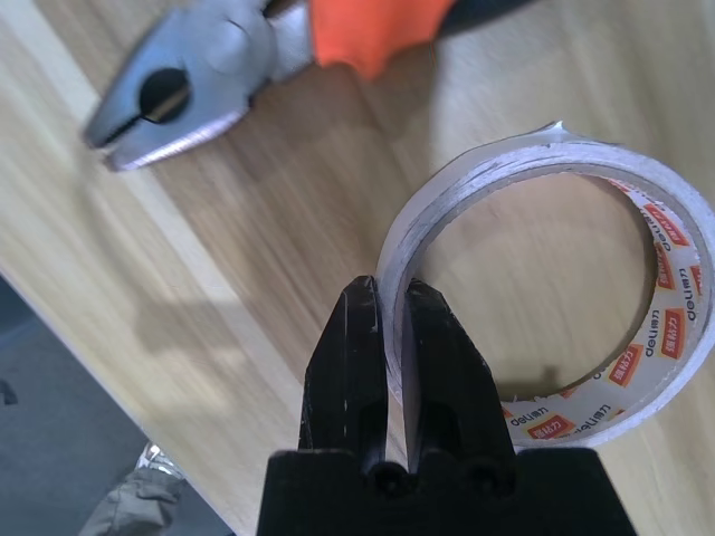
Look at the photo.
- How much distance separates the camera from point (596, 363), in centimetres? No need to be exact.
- Approx. 13 centimetres
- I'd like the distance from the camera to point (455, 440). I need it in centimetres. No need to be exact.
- Approx. 7 centimetres
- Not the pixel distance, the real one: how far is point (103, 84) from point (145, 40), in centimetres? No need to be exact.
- Approx. 2 centimetres
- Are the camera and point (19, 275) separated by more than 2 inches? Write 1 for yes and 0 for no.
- 1
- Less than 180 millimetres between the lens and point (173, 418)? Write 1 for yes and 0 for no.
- 1
